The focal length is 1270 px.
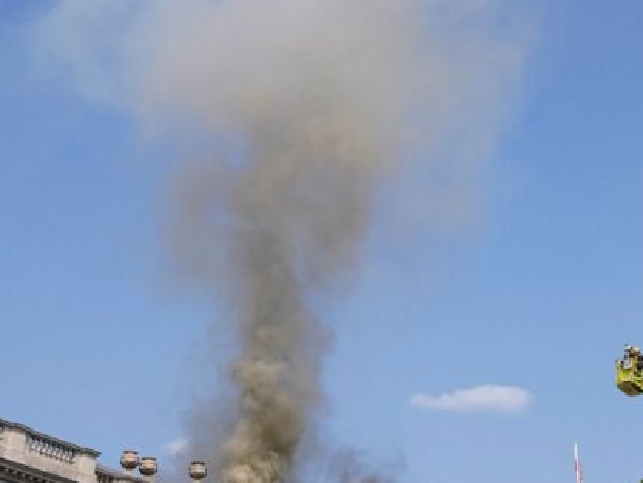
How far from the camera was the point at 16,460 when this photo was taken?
1805 inches

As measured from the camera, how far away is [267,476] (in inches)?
3106

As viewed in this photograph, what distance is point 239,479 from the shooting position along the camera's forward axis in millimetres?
77226

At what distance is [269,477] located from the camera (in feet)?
259
